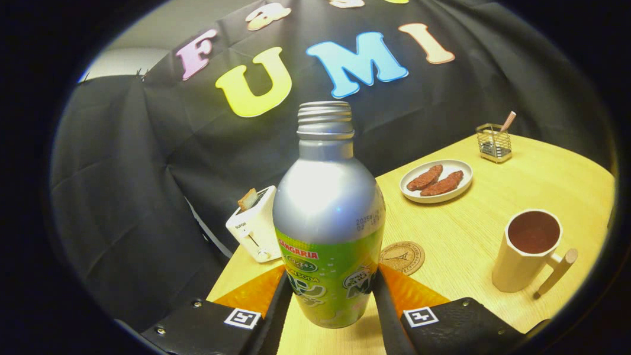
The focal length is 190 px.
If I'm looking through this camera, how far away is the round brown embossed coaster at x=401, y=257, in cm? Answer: About 28.7 cm.
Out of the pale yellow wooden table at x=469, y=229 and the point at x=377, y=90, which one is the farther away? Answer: The point at x=377, y=90.
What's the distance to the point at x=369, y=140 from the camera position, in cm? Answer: About 71.6 cm.
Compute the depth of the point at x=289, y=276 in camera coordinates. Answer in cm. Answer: About 10.9 cm.
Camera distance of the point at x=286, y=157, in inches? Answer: About 29.2 in.
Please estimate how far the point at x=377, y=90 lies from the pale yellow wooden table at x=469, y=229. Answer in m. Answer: About 0.643 m.
